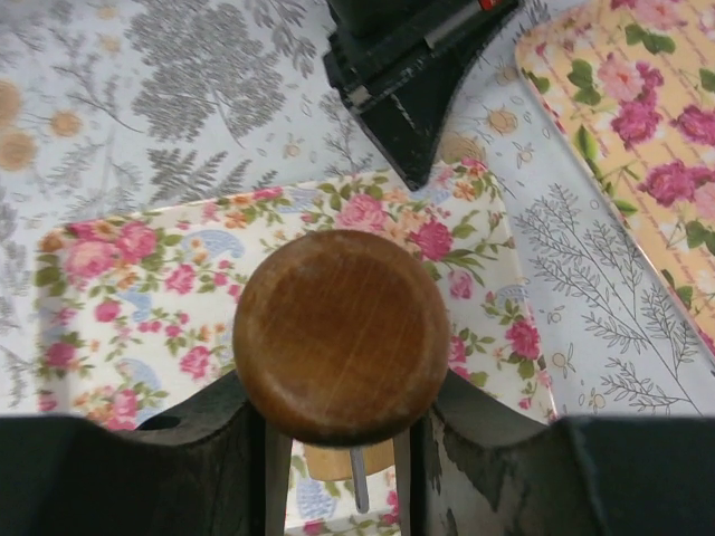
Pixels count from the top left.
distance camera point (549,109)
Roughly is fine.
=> Depth: 32cm.
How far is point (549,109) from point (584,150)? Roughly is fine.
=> About 4cm.
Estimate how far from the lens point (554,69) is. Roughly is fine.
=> Roughly 34cm from the viewpoint.
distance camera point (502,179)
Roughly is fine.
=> Point (502,179) sits about 33cm away.
